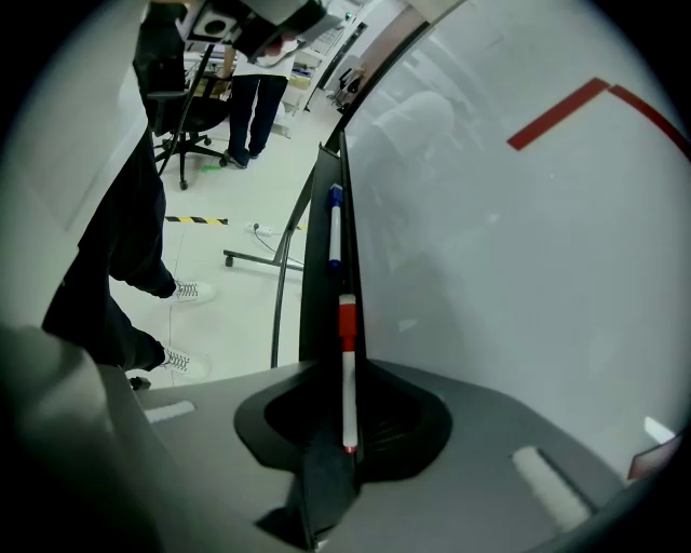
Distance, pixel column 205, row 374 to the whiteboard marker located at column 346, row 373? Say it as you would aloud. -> One hundred one centimetres.
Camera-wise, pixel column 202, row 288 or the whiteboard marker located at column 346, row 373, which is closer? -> The whiteboard marker located at column 346, row 373.
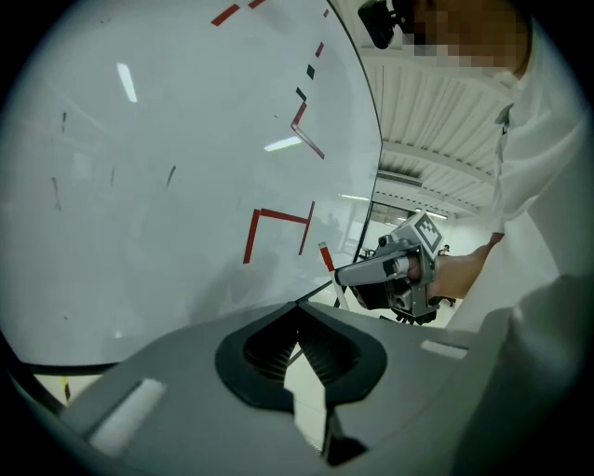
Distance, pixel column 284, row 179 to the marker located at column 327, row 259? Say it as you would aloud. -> Fourteen centimetres.
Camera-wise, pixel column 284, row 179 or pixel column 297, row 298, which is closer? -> Pixel column 284, row 179.
